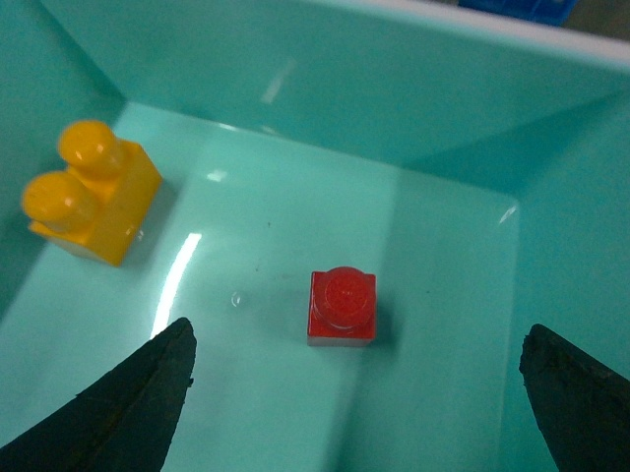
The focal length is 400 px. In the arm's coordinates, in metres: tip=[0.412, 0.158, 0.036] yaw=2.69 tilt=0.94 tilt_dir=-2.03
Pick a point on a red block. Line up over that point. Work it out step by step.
Red block: pixel (342, 308)
Going straight down, the gripper lands at: (336, 378)
Offset right in the image ≈ 0.000 m
Offset up in the image ≈ 0.021 m
Image right, in the arm's axes = (cos(yaw), sin(yaw)) = (cos(2.69), sin(2.69)) = (-0.900, 0.436)
Image up, in the arm's axes = (-sin(yaw), cos(yaw)) = (-0.436, -0.900)
Move = offset right * image right + offset up * image up = 0.000 * (-0.900, 0.436) + 0.021 * (-0.436, -0.900) = (-0.009, -0.019) m
Target = tip + move = (0.412, 0.158) + (-0.009, -0.019) = (0.403, 0.139) m
Distance to move = sqrt((-0.009)^2 + (-0.019)^2) = 0.021 m
Lined up before the move (within 0.02 m)? 0.021 >= 0.02, so no
